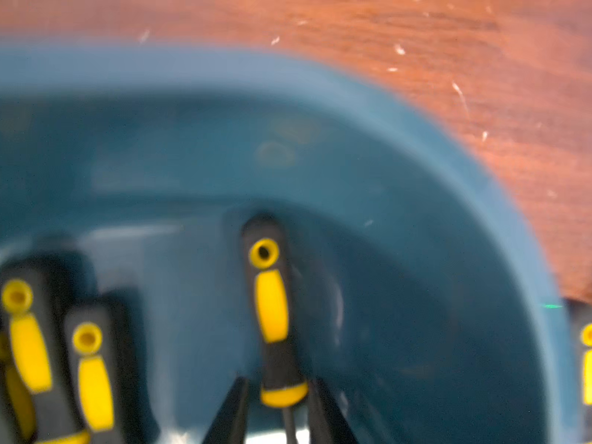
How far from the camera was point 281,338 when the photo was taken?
0.283ft

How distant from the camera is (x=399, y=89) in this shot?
0.108 meters

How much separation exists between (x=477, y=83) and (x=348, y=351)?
11.7 centimetres

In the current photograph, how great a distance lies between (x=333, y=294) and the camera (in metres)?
0.099

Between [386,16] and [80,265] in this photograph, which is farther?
[386,16]

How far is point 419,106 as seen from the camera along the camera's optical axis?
11.0 centimetres

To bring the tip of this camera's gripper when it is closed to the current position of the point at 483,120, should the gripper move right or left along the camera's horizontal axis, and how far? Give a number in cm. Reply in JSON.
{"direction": "right", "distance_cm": 8.6}

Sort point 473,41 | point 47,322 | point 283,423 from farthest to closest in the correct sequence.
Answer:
point 473,41 > point 283,423 > point 47,322

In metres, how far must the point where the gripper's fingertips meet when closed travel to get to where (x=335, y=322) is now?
0.032

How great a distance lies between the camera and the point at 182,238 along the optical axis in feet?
0.286

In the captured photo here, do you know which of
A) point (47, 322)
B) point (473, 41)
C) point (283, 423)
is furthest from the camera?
point (473, 41)

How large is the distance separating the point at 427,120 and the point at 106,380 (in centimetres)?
14.8

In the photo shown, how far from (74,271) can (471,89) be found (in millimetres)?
168

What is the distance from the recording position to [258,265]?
0.085 meters

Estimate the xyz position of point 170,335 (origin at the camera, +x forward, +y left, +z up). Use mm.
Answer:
(85, 46, -39)

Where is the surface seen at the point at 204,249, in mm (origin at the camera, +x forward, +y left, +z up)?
(89, 34, -10)

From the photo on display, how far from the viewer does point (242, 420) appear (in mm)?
68

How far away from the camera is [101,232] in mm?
81

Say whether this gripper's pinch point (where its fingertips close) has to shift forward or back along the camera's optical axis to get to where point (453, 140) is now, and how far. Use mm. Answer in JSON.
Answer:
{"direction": "forward", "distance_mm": 21}

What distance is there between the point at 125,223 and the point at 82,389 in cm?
5.1

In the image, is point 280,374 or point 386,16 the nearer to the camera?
point 280,374

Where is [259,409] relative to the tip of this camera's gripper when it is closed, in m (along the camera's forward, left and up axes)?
(0.001, 0.006, -0.011)

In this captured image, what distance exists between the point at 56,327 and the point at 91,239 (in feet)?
0.092

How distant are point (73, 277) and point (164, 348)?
0.128 feet

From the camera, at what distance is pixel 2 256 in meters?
0.074

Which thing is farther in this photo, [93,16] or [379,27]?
[379,27]

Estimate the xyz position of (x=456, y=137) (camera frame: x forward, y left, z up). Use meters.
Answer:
(0.113, -0.066, 0.032)
